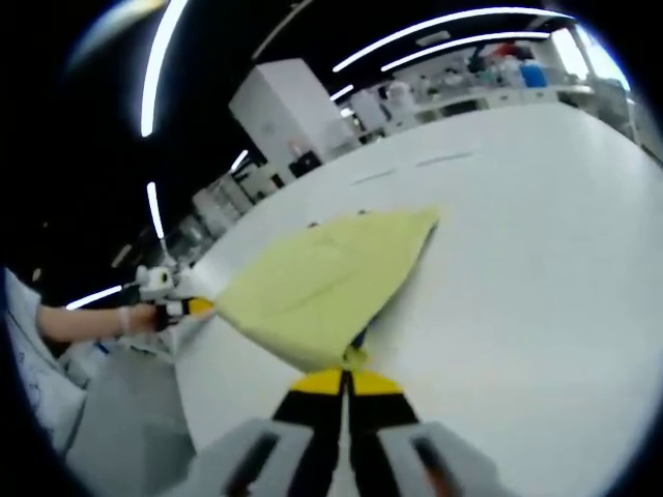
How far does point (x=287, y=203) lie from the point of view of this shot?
33.1 inches
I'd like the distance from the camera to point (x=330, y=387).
3.5 inches
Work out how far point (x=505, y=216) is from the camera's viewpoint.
6.3 inches
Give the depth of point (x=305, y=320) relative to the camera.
7.3 inches
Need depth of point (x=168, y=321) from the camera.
13.6 inches
